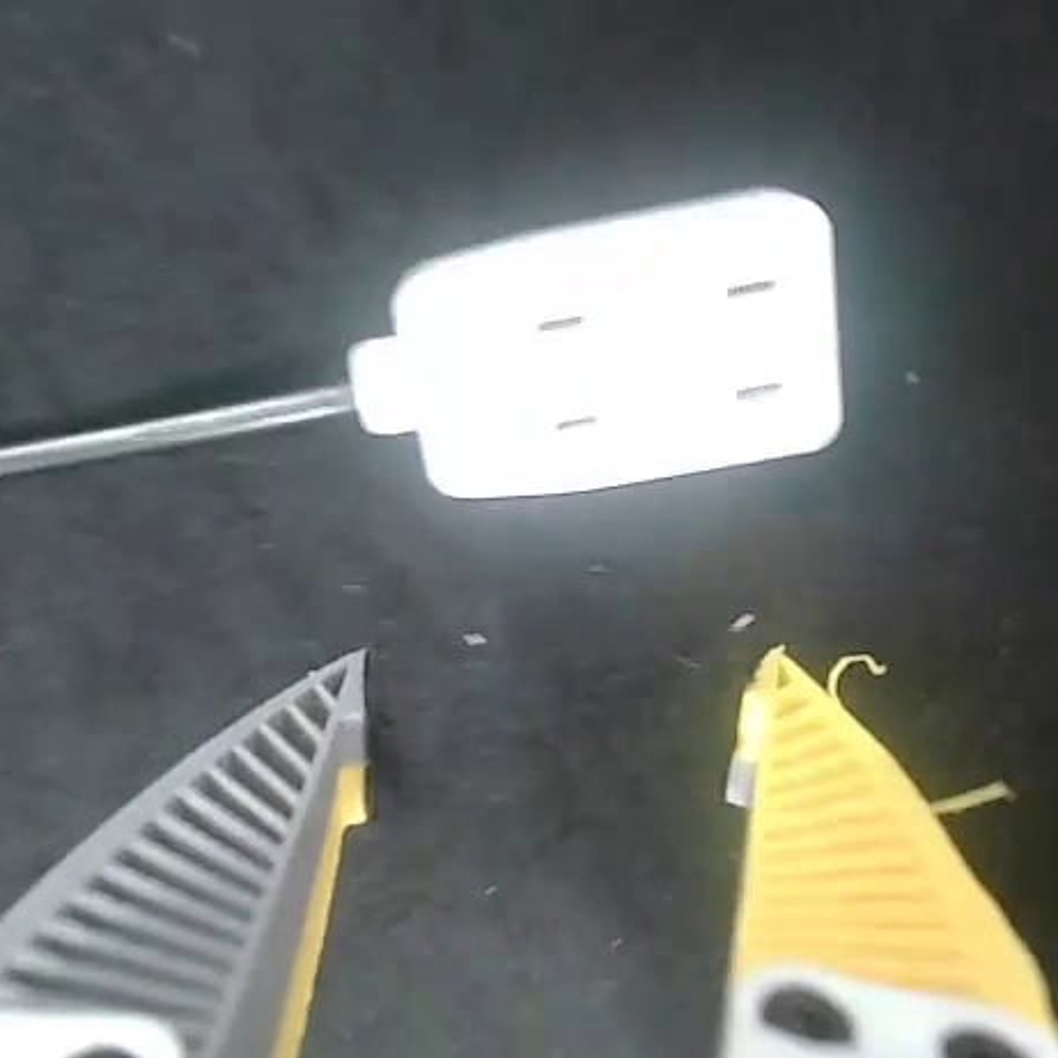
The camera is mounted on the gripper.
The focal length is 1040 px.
grip width for the white outlet socket @ (611, 345) (metres)	0.031
the white outlet socket @ (611, 345) depth (metres)	0.121
the white outlet socket @ (611, 345) span (metres)	0.060
